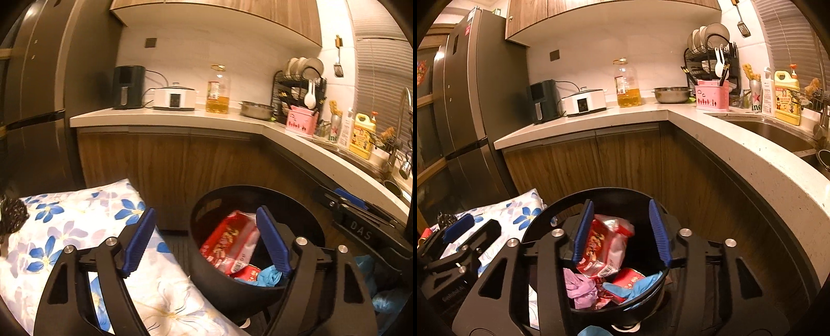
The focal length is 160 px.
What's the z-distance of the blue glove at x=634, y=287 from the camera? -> 24.8cm.
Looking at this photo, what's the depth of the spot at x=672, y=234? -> 7.8cm.
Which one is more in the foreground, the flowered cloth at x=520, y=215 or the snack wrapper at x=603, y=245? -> The snack wrapper.
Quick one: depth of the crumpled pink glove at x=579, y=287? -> 21.0cm.
